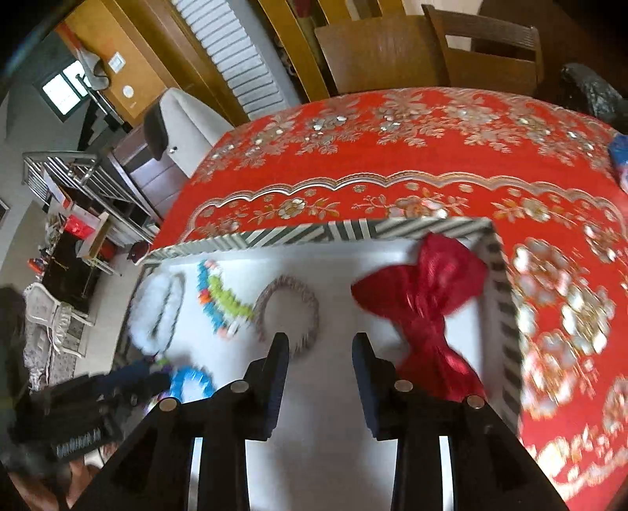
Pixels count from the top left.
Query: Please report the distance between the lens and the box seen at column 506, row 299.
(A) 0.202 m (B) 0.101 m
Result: (B) 0.101 m
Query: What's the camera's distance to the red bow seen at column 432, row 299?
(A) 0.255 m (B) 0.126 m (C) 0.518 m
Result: (B) 0.126 m
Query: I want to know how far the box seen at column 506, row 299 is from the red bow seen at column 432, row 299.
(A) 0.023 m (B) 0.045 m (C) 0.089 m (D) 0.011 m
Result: (B) 0.045 m
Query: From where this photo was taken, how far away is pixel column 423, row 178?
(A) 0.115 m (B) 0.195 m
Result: (B) 0.195 m
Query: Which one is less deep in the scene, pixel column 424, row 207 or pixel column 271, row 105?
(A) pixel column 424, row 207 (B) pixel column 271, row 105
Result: (A) pixel column 424, row 207
